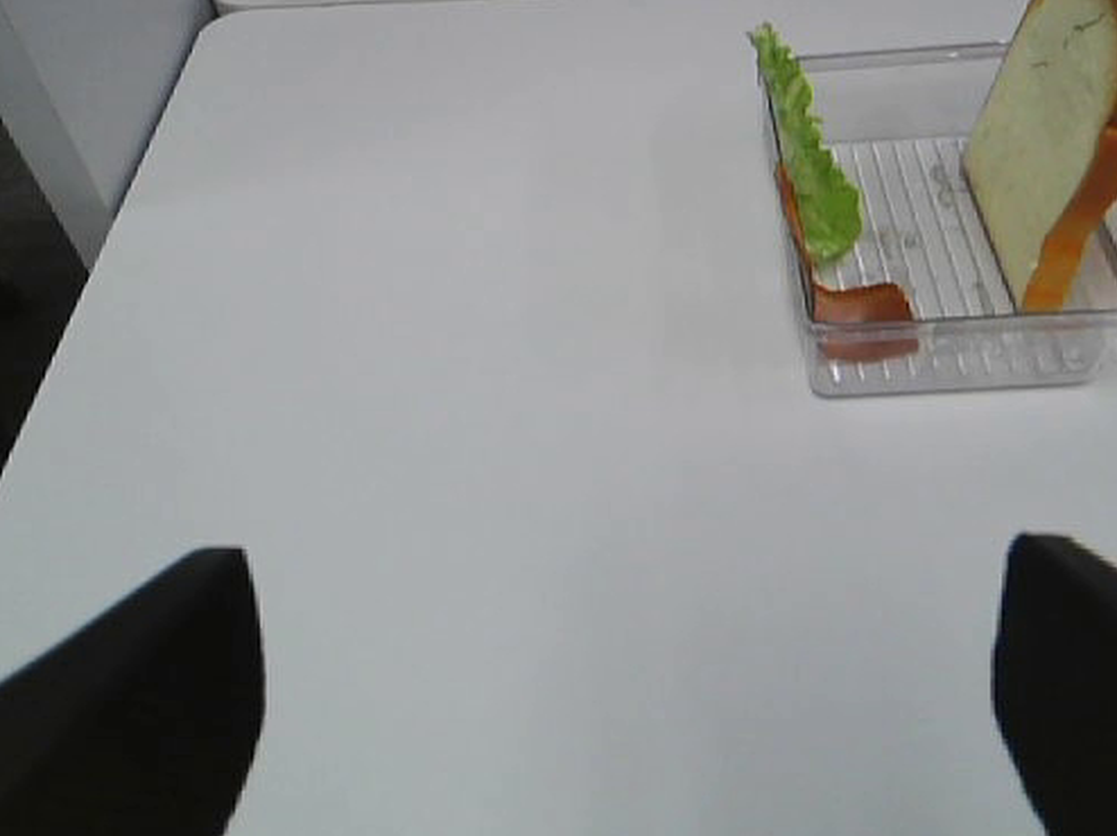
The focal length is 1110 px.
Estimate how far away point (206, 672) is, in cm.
10.5
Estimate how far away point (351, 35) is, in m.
0.69
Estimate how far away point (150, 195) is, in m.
0.60
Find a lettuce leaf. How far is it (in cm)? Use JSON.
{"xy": [833, 222], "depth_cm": 52.5}
